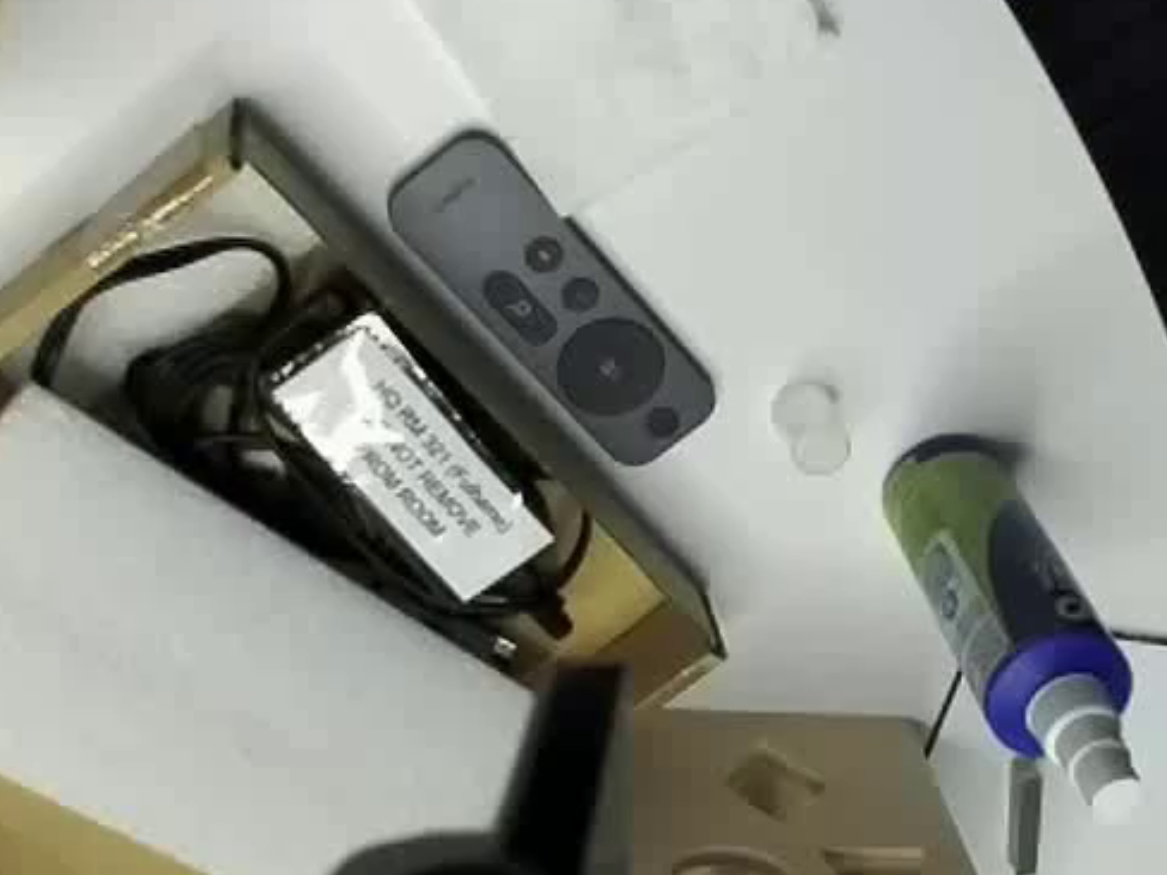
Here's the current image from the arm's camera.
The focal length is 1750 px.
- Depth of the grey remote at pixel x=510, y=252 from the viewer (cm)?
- 59.9 cm
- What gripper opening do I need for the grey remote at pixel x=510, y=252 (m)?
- 0.047 m
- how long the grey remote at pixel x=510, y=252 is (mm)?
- 138 mm
